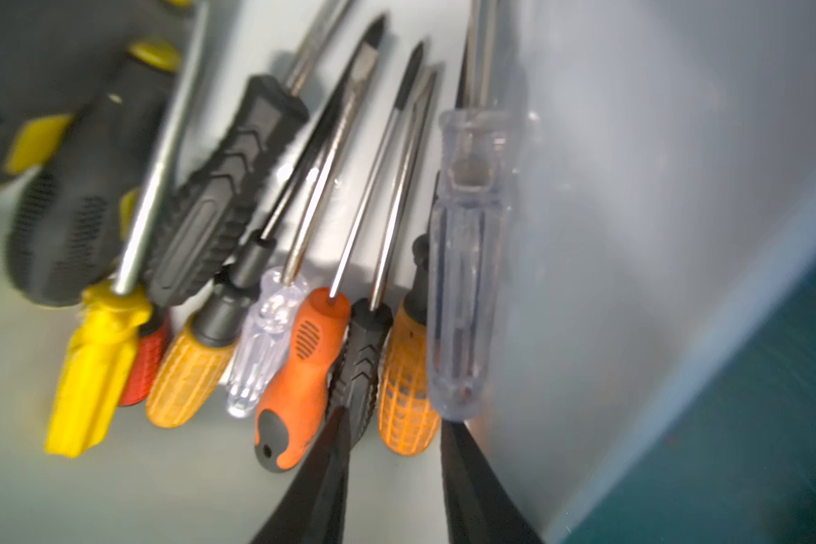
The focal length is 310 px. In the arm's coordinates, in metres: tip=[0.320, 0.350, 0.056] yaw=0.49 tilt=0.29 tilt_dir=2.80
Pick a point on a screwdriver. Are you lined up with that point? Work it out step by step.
Screwdriver: pixel (202, 227)
Where the gripper would land: (410, 395)
Offset right in the picture ≈ -0.064 m
Offset up in the picture ≈ 0.058 m
Picture right, in the arm's axes = (cos(yaw), sin(yaw)) = (cos(0.49), sin(0.49)) = (0.882, 0.471)
Picture up, in the arm's axes = (-sin(yaw), cos(yaw)) = (-0.471, 0.882)
Move = offset right * picture right + offset up * picture up = -0.064 * (0.882, 0.471) + 0.058 * (-0.471, 0.882) = (-0.084, 0.021) m
Goal = tip + move = (0.320, 0.350) + (-0.084, 0.021) = (0.236, 0.371) m
Length of the move = sqrt((-0.084)^2 + 0.021^2) = 0.087 m
Lined up (within 0.02 m)? 0.087 >= 0.02, so no
